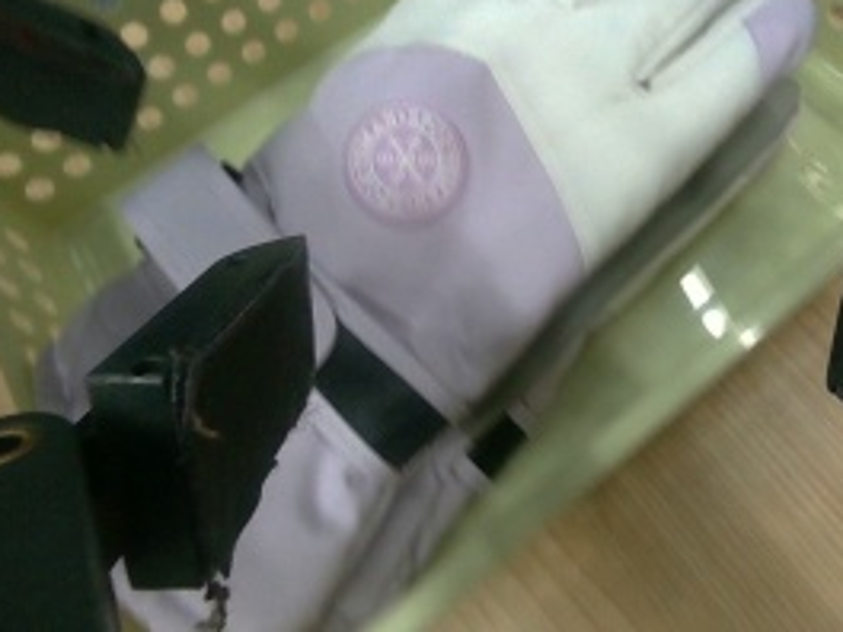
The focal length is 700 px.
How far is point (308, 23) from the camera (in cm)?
26.4
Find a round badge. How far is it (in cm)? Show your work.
Location: (403, 151)
Endpoints: (346, 164), (464, 164)
Size in pixels = 464 - 346 = 118 px
Real size ~ 2.8 cm
Depth = focal length * real size / size in pixels = 700 * 2.8 / 118 = 16.6 cm
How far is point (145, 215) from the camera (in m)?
0.164
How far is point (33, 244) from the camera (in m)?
0.233
